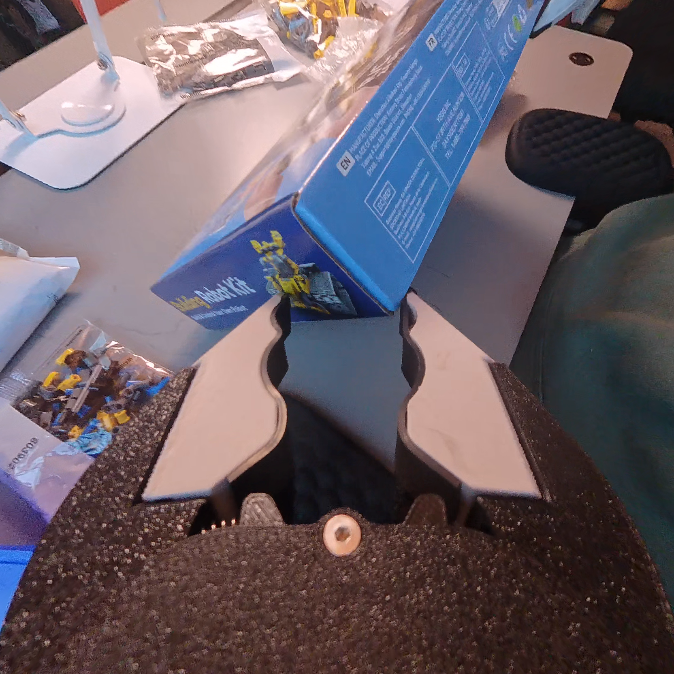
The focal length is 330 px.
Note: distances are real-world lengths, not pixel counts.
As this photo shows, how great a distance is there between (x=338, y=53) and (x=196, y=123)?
0.662 feet

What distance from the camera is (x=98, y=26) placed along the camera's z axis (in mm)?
393

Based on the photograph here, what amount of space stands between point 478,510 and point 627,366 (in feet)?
0.716

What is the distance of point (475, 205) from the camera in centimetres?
35.1

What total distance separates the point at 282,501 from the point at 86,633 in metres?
0.194

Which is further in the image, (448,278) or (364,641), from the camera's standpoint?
(448,278)

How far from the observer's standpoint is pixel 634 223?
27.4 centimetres

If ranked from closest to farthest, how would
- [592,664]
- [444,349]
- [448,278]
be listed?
[592,664] < [444,349] < [448,278]

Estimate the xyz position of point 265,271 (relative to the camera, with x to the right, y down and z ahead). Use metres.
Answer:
(-0.032, -0.029, 0.146)

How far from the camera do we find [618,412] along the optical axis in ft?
0.676

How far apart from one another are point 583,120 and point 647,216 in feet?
0.618

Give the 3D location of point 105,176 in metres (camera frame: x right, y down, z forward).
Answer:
(-0.265, -0.185, 0.382)

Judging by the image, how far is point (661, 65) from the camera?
741mm

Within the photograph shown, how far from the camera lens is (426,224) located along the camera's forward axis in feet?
0.444

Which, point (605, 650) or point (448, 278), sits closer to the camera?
point (605, 650)

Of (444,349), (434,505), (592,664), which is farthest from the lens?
(444,349)

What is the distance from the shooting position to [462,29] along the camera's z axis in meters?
0.156

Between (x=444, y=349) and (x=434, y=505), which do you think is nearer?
(x=434, y=505)

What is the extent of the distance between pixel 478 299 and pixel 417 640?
0.985 feet

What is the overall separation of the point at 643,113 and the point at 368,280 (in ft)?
3.956

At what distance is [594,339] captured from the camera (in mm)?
229

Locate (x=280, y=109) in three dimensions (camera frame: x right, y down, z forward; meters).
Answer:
(-0.074, -0.301, 0.424)

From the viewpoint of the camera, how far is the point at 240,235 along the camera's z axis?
131 millimetres
